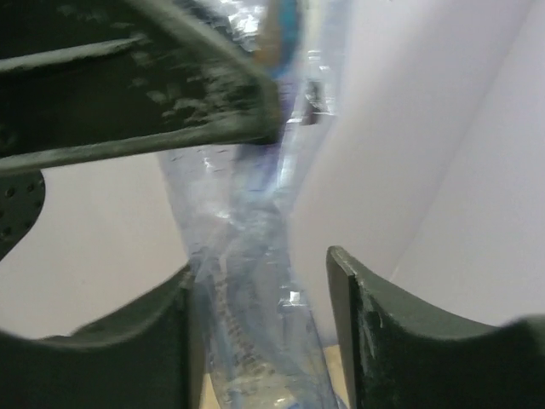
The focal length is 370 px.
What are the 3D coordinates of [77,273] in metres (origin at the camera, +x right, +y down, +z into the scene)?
(-0.264, 0.093, 0.491)

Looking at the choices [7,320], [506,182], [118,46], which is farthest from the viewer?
[506,182]

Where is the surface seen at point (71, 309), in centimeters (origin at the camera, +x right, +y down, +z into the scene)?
(-28.0, 14.7, 50.6)

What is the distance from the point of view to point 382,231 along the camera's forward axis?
71.5cm

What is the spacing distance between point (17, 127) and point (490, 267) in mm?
742

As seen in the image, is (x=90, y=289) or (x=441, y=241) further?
(x=441, y=241)

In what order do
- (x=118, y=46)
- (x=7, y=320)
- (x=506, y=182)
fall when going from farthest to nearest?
(x=506, y=182) > (x=7, y=320) > (x=118, y=46)

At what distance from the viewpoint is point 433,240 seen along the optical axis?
762mm

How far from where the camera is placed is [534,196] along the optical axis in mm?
615

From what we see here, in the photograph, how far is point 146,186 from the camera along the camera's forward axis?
0.491 meters

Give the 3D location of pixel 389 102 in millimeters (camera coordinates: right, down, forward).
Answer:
(190, -165, 604)

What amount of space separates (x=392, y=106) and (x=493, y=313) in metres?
0.407

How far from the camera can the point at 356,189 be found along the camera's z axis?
64.7 centimetres

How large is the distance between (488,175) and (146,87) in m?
0.730

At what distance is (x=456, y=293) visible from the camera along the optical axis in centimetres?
71.2

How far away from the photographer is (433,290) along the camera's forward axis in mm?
751

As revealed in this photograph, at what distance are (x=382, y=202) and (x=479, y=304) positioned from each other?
10.10 inches

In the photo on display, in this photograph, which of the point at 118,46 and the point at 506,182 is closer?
the point at 118,46

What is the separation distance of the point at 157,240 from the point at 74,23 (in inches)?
17.77

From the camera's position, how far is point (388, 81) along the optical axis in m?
0.587

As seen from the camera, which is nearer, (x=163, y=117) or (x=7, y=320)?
(x=163, y=117)

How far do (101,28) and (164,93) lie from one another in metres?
0.024

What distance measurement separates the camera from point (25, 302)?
47.6cm
